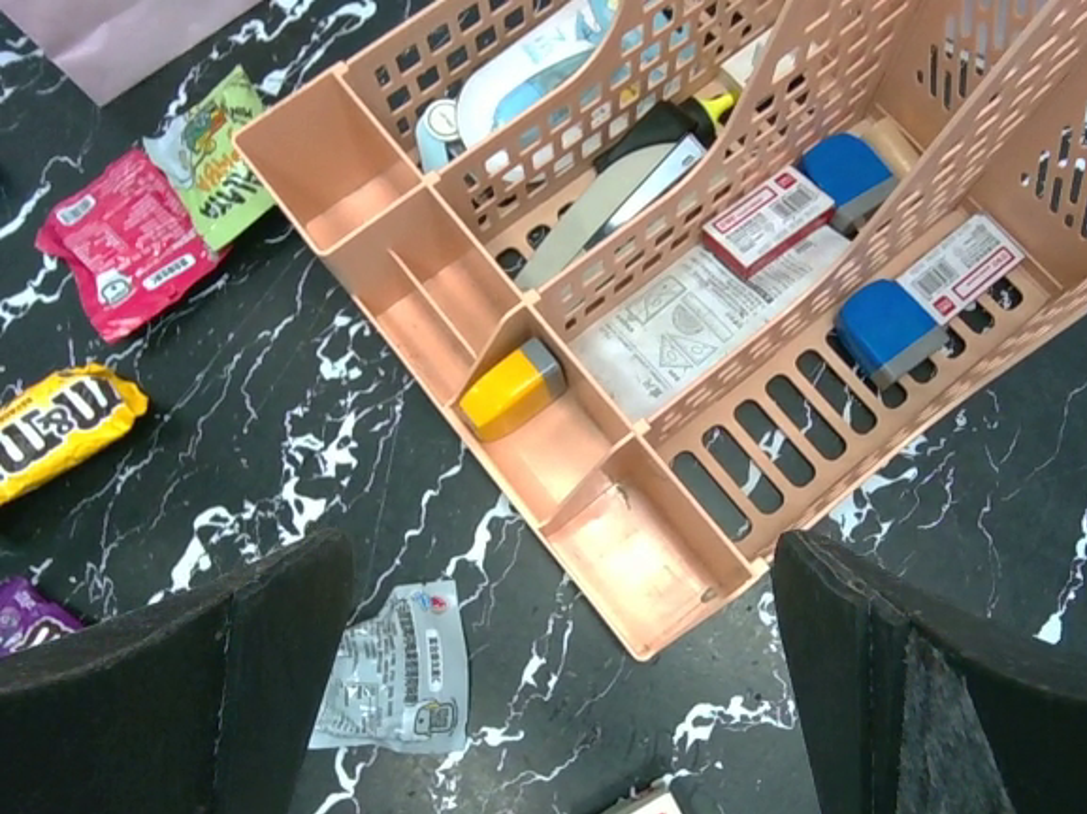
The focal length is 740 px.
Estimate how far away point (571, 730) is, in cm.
38.8
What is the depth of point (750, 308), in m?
0.411
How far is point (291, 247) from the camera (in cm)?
44.6
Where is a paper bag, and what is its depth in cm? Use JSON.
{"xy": [106, 42], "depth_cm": 43.5}
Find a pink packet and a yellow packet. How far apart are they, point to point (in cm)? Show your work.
Pink packet: at (123, 234), depth ≈ 43.7 cm
Yellow packet: at (68, 415), depth ≈ 40.3 cm
Gap across the image ≈ 11.0 cm
Depth gap = 43.7 − 40.3 = 3.4 cm
Distance = √(gap across the image² + depth gap²) = √(11.0² + 3.4²) = 11.5 cm
